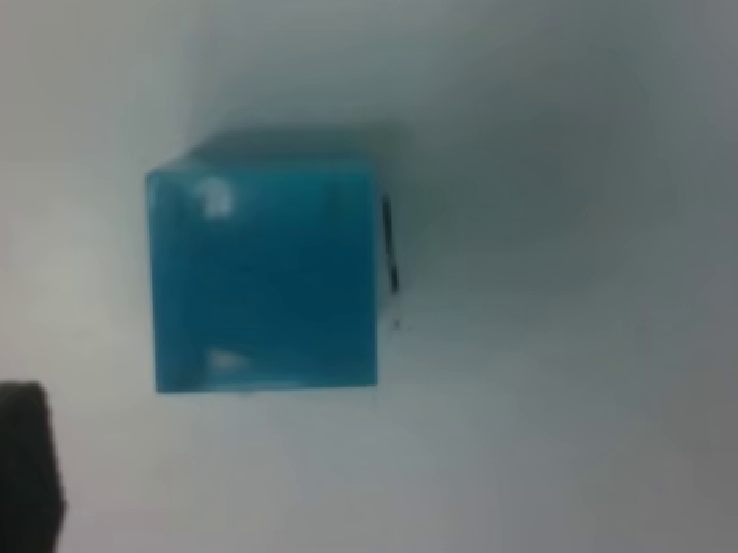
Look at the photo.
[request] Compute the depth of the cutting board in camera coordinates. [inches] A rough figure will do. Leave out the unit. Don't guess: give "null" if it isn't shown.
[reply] null
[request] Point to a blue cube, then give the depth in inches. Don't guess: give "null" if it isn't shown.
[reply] 265,280, 6 in
